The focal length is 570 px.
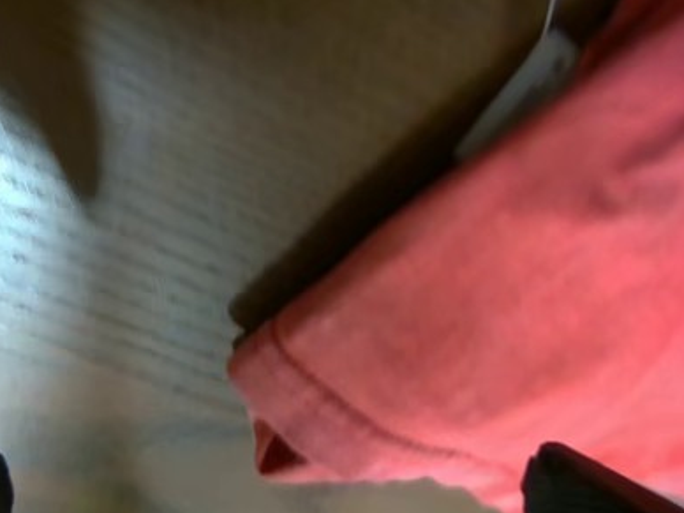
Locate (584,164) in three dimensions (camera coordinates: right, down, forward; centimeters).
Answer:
(5.3, -2.0, 13.4)

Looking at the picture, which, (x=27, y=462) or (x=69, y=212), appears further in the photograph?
(x=27, y=462)

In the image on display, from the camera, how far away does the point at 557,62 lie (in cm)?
13.3

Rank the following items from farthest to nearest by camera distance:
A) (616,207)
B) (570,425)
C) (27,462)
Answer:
(570,425)
(27,462)
(616,207)

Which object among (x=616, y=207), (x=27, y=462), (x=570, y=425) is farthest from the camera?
(x=570, y=425)

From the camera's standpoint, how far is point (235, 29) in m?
0.11

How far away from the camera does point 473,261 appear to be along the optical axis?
14.3 cm

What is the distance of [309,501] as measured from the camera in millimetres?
223

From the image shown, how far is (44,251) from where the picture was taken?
124 mm

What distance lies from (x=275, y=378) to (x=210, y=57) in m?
0.08

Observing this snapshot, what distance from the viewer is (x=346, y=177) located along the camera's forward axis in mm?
136

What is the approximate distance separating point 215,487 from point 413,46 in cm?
16.1

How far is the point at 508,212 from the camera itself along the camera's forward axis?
137 mm

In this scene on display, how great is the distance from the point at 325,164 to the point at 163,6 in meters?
0.05

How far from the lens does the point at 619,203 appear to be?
14.1 centimetres

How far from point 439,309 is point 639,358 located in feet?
0.24

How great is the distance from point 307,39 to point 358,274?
0.177 feet

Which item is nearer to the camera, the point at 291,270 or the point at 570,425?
the point at 291,270

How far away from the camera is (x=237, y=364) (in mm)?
146

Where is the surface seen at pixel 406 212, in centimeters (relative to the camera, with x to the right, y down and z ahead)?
(1.4, -1.0, 13.6)

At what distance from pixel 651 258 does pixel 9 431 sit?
18.4cm

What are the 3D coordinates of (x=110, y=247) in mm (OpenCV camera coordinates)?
(-54, -2, 129)

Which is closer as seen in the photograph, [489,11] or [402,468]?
[489,11]
